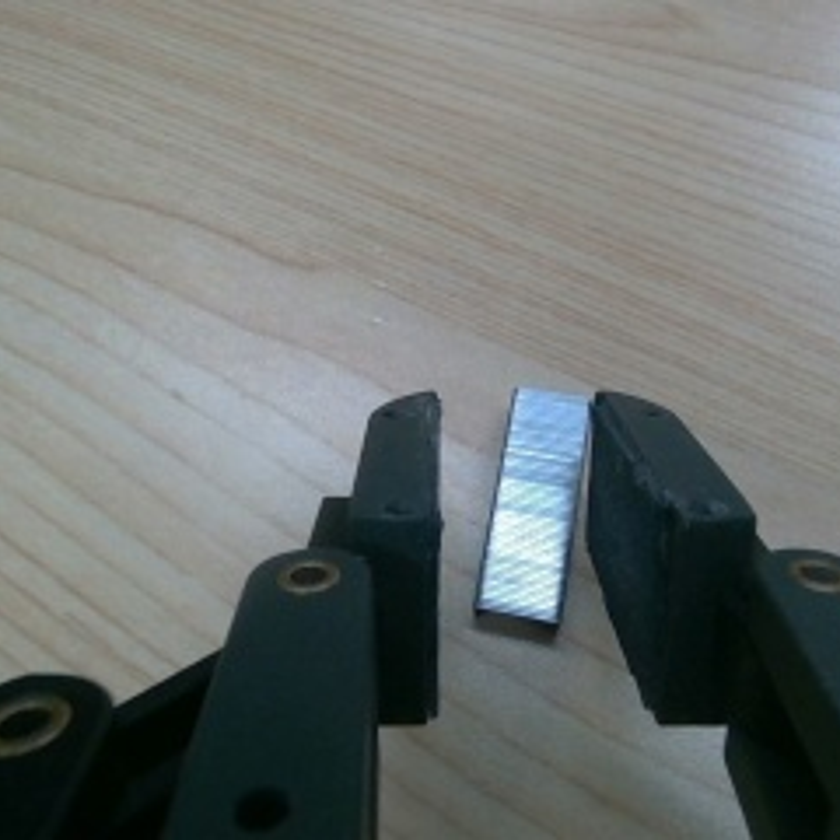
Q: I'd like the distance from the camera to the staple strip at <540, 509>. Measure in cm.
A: 11.2 cm
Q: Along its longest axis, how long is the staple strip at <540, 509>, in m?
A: 0.033 m
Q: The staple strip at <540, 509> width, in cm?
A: 1.2 cm
